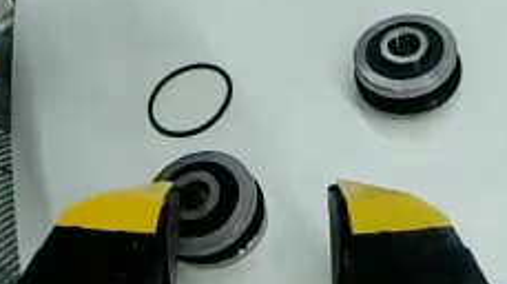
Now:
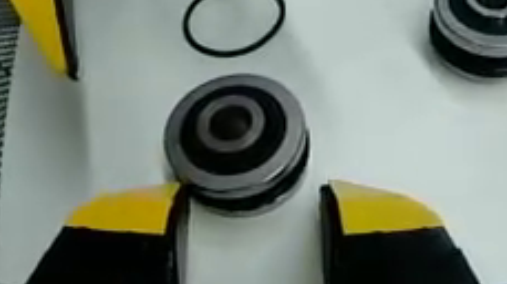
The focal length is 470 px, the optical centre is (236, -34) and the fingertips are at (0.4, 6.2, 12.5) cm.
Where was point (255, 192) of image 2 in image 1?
[219, 249]
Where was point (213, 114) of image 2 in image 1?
[180, 188]
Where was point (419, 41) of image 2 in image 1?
[348, 91]
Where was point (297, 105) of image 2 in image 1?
[247, 172]
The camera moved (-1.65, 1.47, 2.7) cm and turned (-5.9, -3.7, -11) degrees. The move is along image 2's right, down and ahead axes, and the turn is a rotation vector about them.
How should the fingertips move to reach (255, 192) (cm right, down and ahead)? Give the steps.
In image 1: (219, 249)
Lens distortion: too large to triangulate
Estimated depth ≈ 11.5 cm
Right of the camera ≈ 0.5 cm
Down from the camera ≈ 6.0 cm
Offset = (right, down, depth) - fingertips = (0.5, 6.0, 11.5) - (0.4, 6.2, 12.5) = (0.1, -0.2, -1.0) cm
Between the fingers? yes
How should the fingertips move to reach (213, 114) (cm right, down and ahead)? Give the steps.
In image 1: (180, 188)
Lens distortion: too large to triangulate
Estimated depth ≈ 13.1 cm
Right of the camera ≈ -0.7 cm
Down from the camera ≈ 4.3 cm
Offset = (right, down, depth) - fingertips = (-0.7, 4.3, 13.1) - (0.4, 6.2, 12.5) = (-1.1, -1.9, 0.6) cm
Between the fingers? no
